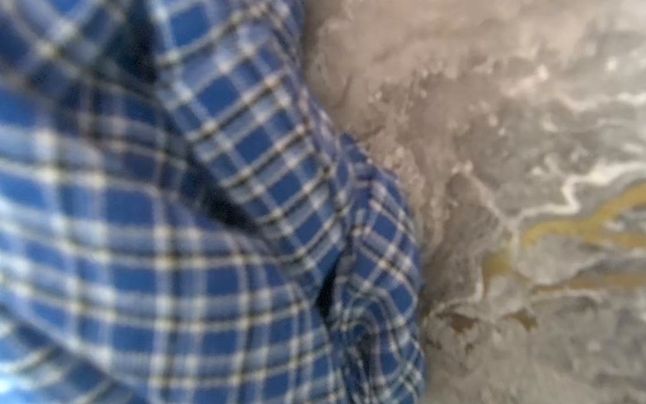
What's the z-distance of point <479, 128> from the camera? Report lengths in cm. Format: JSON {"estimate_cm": 6.7}
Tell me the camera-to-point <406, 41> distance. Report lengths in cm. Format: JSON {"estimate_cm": 7.3}
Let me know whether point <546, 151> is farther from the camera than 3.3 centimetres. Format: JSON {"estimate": true}
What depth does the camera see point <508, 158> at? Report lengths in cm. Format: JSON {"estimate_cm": 6.5}
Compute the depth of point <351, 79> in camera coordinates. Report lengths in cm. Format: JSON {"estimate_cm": 8.3}
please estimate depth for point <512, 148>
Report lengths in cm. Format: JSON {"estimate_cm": 6.4}
